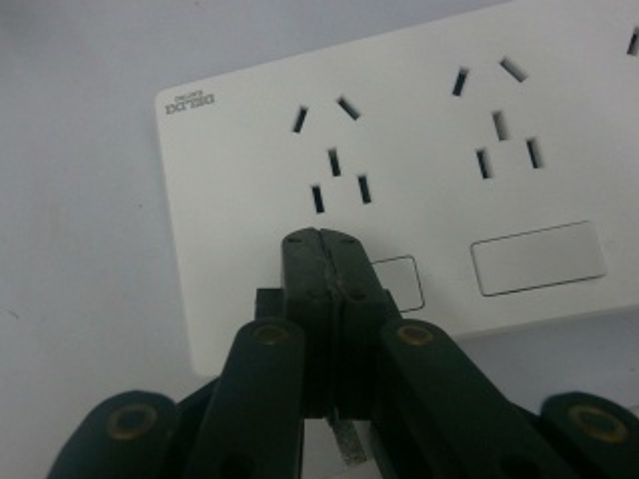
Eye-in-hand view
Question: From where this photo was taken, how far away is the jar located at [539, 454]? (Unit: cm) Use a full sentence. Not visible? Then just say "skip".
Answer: skip

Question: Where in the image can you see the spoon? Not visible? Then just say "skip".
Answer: skip

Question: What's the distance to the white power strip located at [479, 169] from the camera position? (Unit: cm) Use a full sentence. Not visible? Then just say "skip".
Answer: The white power strip located at [479, 169] appears at a camera distance of 11.7 centimeters.

